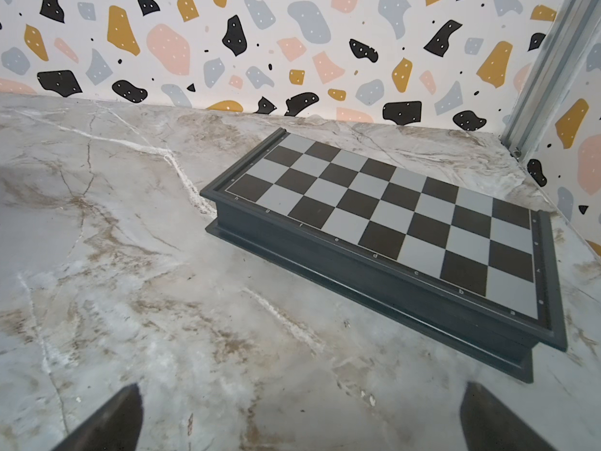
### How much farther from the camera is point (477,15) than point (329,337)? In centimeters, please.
It's 18.0 centimetres deeper.

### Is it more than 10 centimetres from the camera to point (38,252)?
Yep.

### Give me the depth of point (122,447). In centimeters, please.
The camera is 8.5 centimetres from point (122,447).

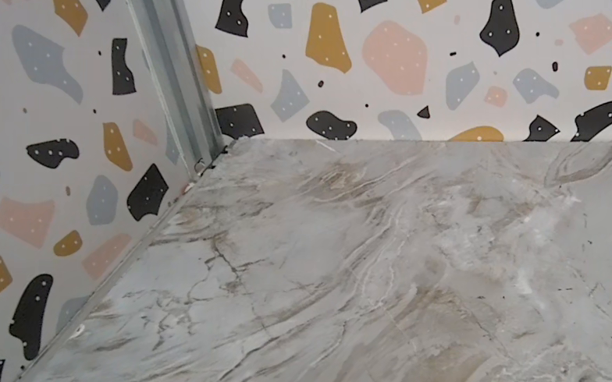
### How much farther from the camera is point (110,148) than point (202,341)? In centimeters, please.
It's 17.6 centimetres deeper.

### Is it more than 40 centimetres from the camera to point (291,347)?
Nope.

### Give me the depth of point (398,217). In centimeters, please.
The camera is 37.5 centimetres from point (398,217).

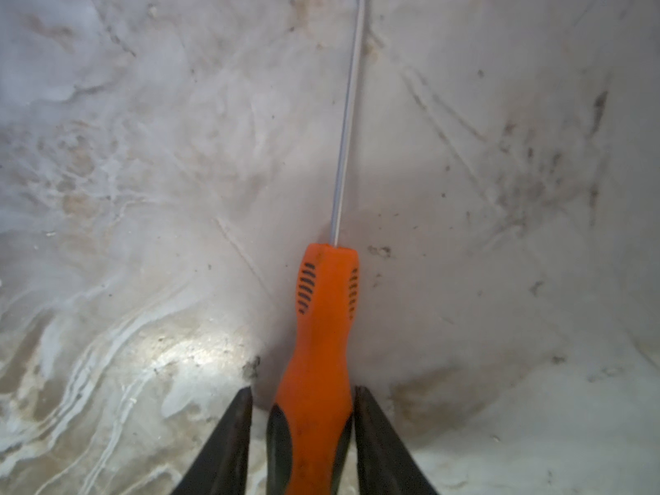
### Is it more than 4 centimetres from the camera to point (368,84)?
Yep.

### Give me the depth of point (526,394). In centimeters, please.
The camera is 10.1 centimetres from point (526,394).

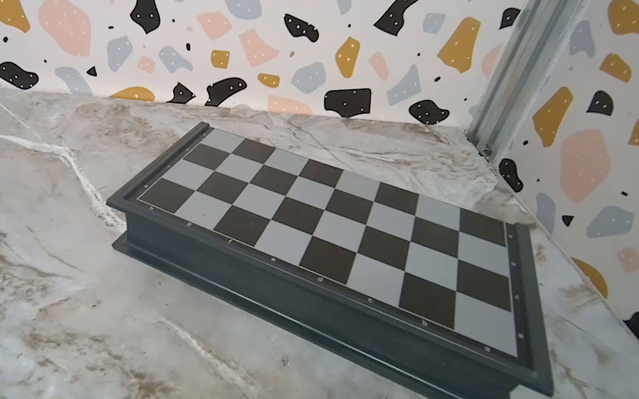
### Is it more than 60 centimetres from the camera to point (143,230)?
Nope.

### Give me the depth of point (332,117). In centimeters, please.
The camera is 46.7 centimetres from point (332,117).

